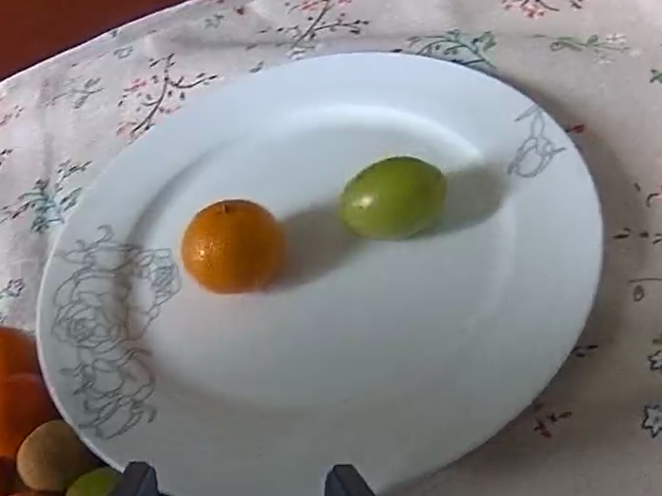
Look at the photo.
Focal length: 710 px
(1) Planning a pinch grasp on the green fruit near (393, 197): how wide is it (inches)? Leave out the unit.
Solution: 1.4
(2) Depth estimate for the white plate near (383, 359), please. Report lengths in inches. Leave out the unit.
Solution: 8.5
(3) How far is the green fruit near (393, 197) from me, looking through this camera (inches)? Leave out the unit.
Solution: 9.0
